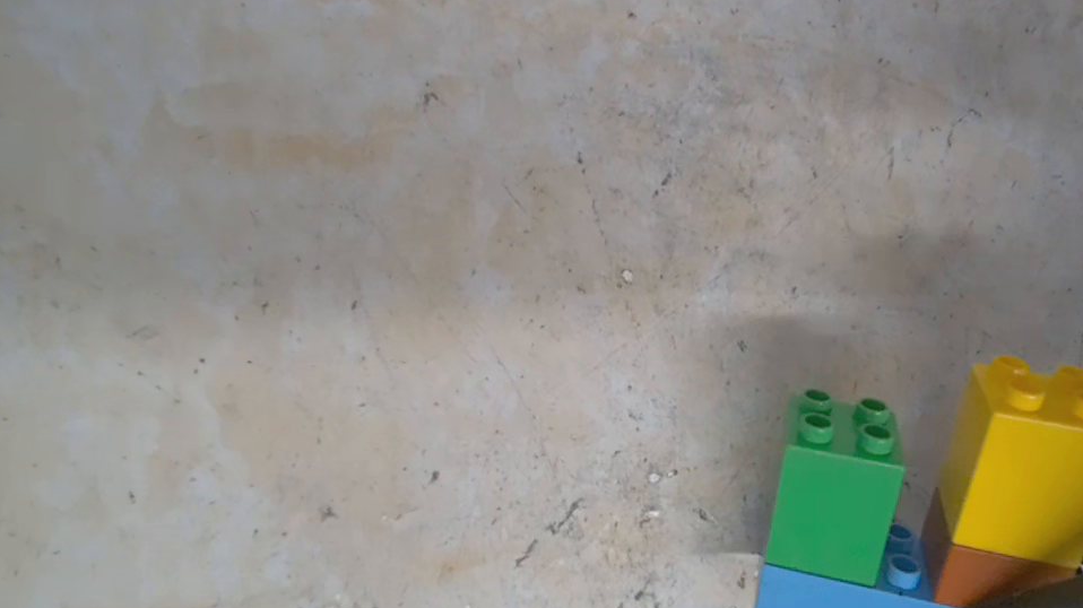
Between the yellow brick at (1042, 439) and the green brick at (839, 486), which would min() with key set to pixel x return, the yellow brick at (1042, 439) or the green brick at (839, 486)?
A. the yellow brick B. the green brick

B

If this image were mirrored top-to-bottom, would the green brick at (839, 486) then be to the right or left of the yellow brick at (1042, 439)?
A. left B. right

A

